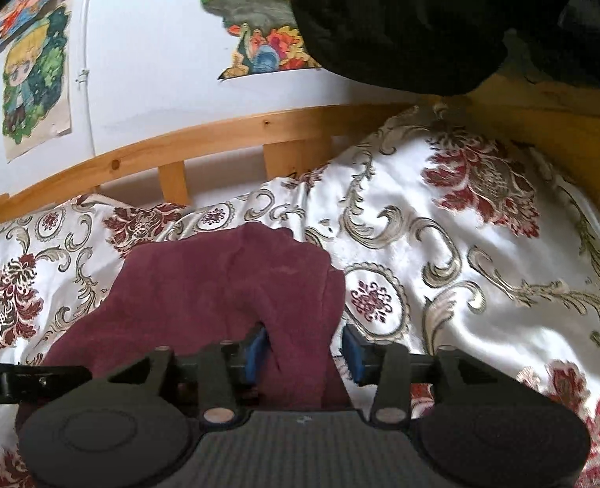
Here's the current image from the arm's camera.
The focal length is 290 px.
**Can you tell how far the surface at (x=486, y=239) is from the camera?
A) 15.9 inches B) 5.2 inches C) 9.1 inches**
C

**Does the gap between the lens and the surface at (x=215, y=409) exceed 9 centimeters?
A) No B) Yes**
A

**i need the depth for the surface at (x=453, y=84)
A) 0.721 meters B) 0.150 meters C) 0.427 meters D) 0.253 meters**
D

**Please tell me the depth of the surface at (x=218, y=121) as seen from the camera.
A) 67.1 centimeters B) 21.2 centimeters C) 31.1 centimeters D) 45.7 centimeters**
D

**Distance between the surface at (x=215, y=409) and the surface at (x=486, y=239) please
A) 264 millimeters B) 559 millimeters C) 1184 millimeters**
A

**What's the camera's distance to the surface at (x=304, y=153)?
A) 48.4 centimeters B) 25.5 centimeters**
A

